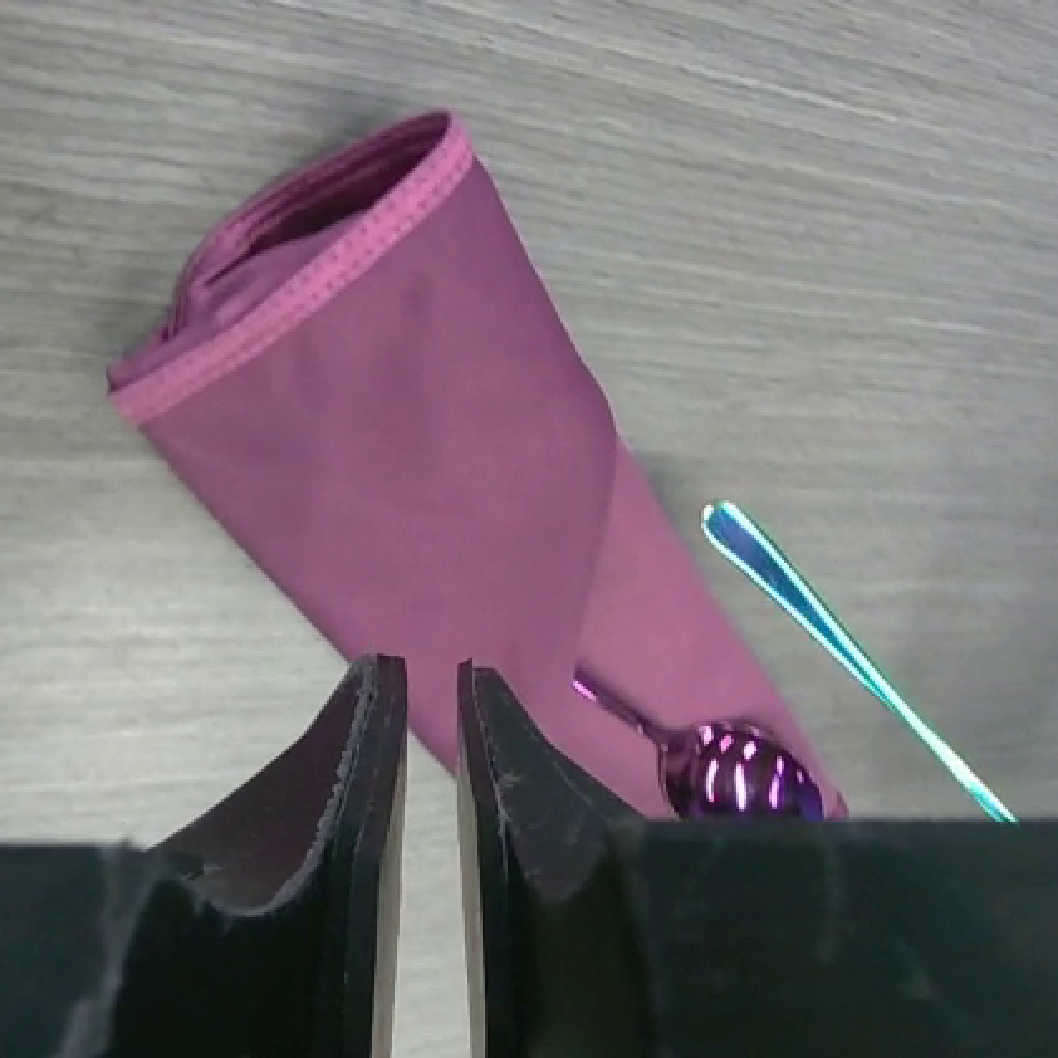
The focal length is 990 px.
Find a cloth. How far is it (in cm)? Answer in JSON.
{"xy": [365, 385], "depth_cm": 20.2}
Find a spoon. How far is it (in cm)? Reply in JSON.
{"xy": [725, 767], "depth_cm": 28.3}
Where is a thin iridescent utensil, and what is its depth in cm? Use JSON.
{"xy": [735, 534], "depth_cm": 28.5}
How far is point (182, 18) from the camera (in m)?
0.193
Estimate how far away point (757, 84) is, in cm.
24.7
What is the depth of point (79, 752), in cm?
23.0
